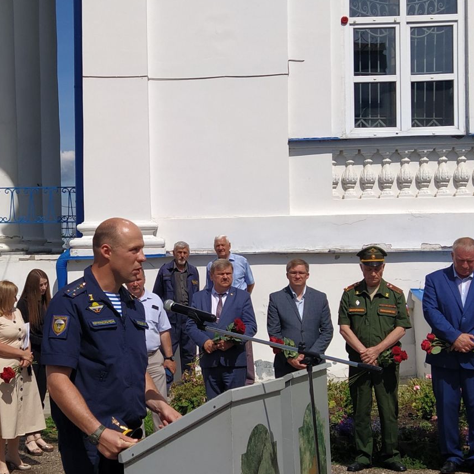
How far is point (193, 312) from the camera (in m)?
3.971
